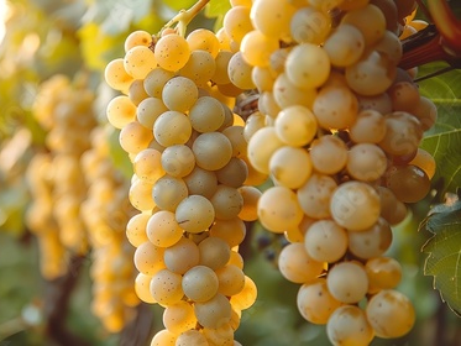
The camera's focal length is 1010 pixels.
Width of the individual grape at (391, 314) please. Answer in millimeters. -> 16 mm
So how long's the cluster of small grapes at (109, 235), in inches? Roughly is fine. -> 6 in
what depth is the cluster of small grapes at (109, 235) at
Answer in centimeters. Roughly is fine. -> 69 cm
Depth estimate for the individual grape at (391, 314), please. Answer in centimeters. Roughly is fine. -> 33 cm
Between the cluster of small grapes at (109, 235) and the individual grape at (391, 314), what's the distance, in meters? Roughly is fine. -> 0.38 m
